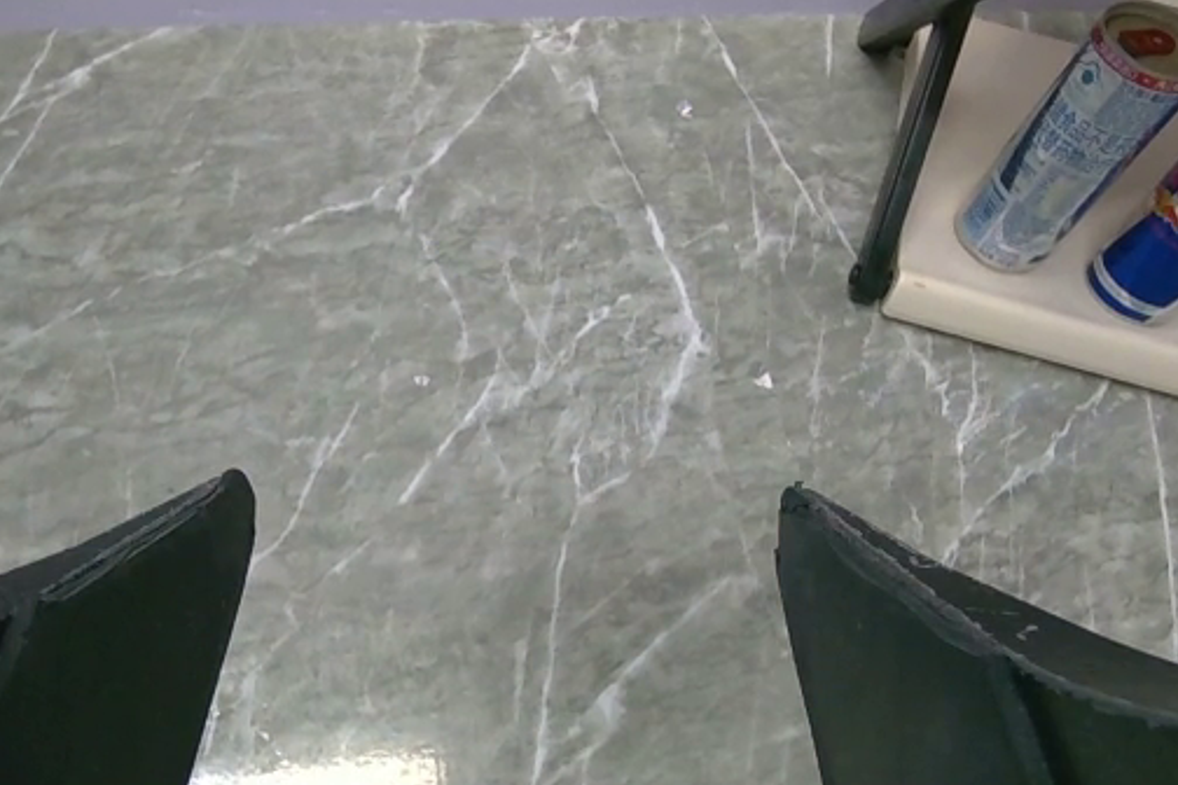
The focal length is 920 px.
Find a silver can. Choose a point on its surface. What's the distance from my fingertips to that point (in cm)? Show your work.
Where the fingertips would meet: pixel (512, 505), depth ≈ 14.9 cm
Silver can: pixel (1141, 64), depth ≈ 38.8 cm
Ahead = object depth − fingertip depth = 38.8 − 14.9 = 23.9 cm
Right of the fingertips ≈ 26.0 cm
Down from the fingertips ≈ -16.0 cm
Total distance = √(ahead² + right² + down²) = √(23.9² + 26.0² + (-16.0)²) = 38.8 cm
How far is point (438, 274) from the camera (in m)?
0.494
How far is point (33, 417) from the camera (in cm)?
43.3
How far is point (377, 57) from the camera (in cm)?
57.4
